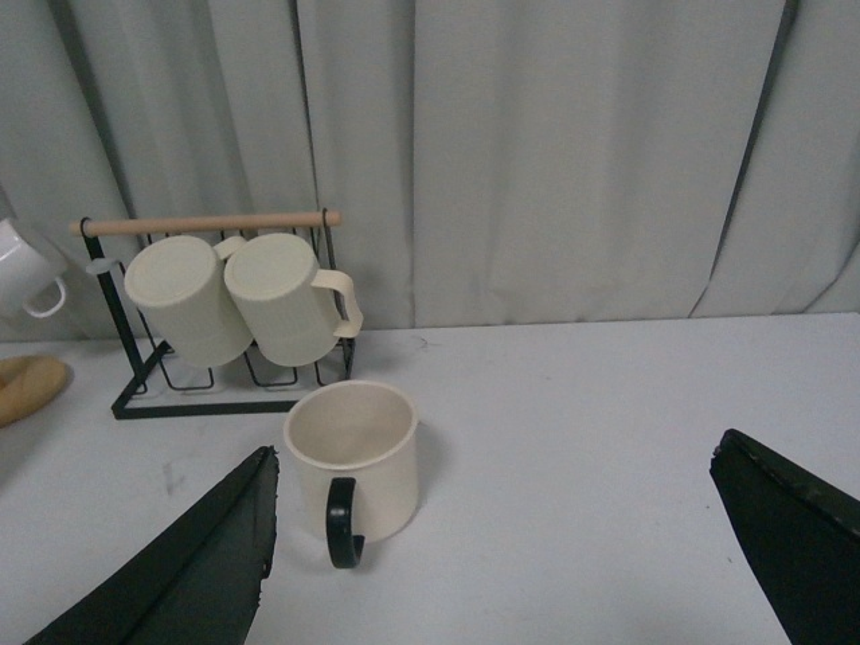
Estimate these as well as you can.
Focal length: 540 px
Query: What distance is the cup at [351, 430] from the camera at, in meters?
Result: 0.44 m
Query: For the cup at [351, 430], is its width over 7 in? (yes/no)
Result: no
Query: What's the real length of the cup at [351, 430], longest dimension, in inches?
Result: 5 in
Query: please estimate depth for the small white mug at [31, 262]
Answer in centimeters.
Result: 49 cm
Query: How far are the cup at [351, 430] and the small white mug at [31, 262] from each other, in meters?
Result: 0.34 m
